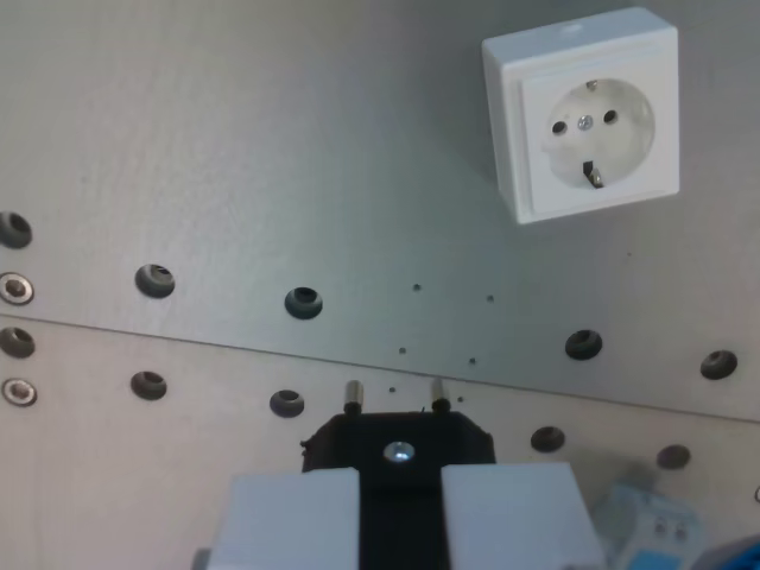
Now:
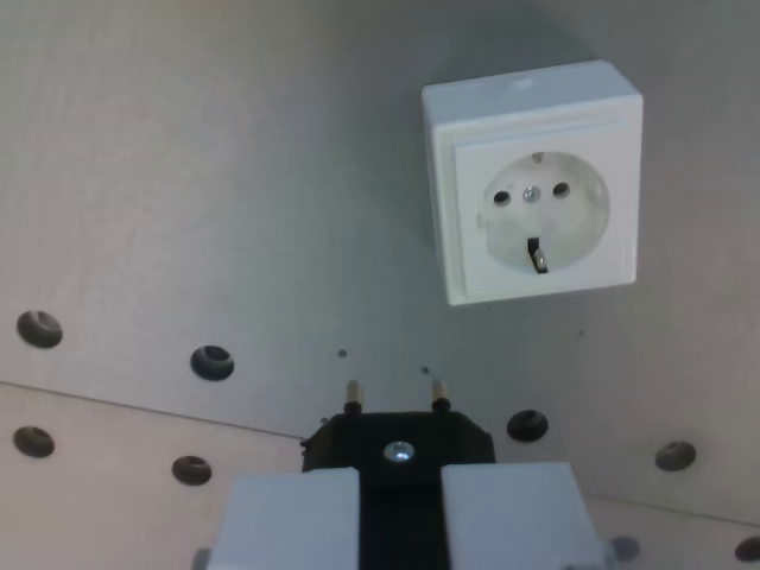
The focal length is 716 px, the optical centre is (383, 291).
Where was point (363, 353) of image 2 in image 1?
[436, 286]
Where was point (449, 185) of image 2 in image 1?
[517, 116]
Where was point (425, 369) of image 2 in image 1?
[490, 297]
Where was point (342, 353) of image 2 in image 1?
[416, 287]
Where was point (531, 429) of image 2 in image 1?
[587, 348]
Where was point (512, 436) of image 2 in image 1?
[570, 355]
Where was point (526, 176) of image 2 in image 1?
[580, 106]
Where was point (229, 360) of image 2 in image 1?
[318, 300]
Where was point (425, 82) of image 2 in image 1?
[485, 36]
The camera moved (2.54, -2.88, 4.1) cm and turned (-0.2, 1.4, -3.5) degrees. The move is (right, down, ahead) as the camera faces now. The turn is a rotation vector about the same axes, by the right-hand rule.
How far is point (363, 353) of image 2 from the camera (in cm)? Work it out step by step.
Same point in image 1: (436, 286)
Lens distortion: small
Without the rotation = (436, 286) rotated by (0.2, -1.4, 3.5) degrees = (419, 286)
Shift in y = 286 − 353 = -67 px
Pixels from centre = 286 − 291 = -5 px
Depth = (focal length × move down − pixels from centre × move ahead) ÷ shift = (716 × (-2.88) − (-5) × 4.1) ÷ (-67) = (-2062.08 − (-20.5)) ÷ (-67) = -2041.58 ÷ (-67) = 30.5 cm
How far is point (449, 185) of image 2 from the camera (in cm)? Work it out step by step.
Same point in image 1: (517, 116)
Lens distortion: small
Without the rotation = (517, 116) rotated by (0.2, -1.4, 3.5) degrees = (510, 122)
Shift in y = 122 − 185 = -63 px
Pixels from centre = 122 − 291 = -169 px
Depth = (focal length × move down − pixels from centre × move ahead) ÷ shift = (716 × (-2.88) − (-169) × 4.1) ÷ (-63) = (-2062.08 − (-692.9)) ÷ (-63) = -1369.18 ÷ (-63) = 21.7 cm
